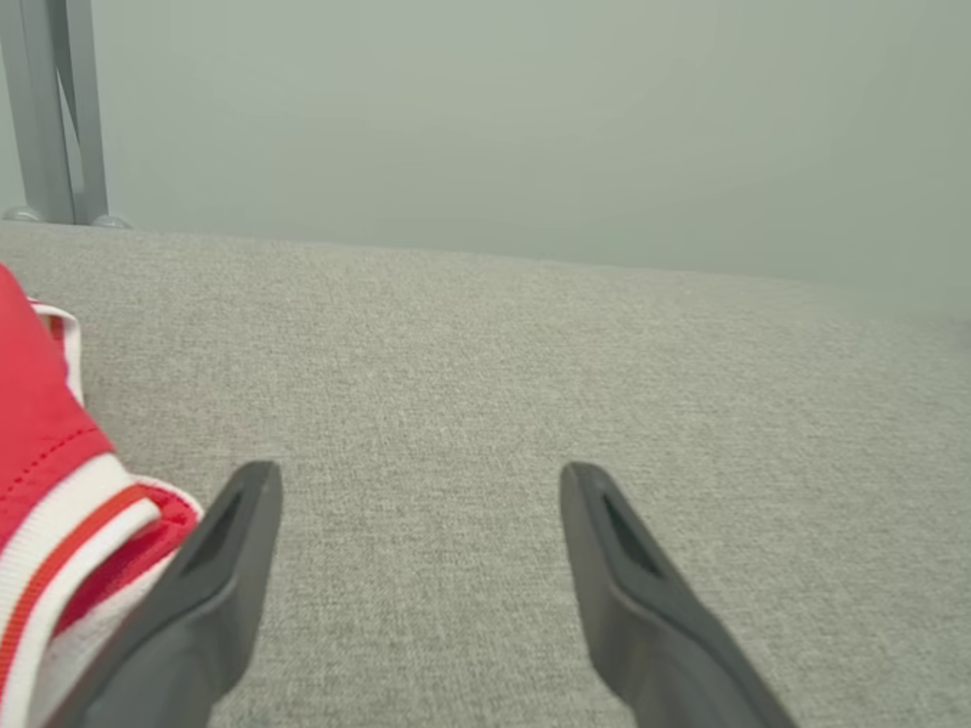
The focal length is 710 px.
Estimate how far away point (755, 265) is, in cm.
68.6
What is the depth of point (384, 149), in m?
0.58
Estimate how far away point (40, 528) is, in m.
0.12
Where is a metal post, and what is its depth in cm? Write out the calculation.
Pixel: (45, 96)
Endpoints: (9, 91), (95, 84)
Size in the image = √((95 - 9)² + (91 - 84)²) = 86 px
Real size ≈ 6.1 cm
Distance from the camera = focal length · real size / size in the image = 710 · 6.1 / 86 = 50.4 cm
